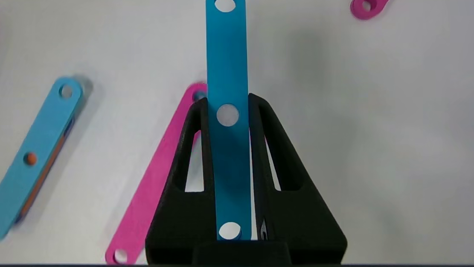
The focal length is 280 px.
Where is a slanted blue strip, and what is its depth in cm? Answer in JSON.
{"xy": [49, 126], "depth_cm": 17.8}
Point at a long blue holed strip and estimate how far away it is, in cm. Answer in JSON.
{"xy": [226, 23], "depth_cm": 12.9}
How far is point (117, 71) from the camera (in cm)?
18.9
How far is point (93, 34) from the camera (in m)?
0.191
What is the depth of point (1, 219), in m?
0.177
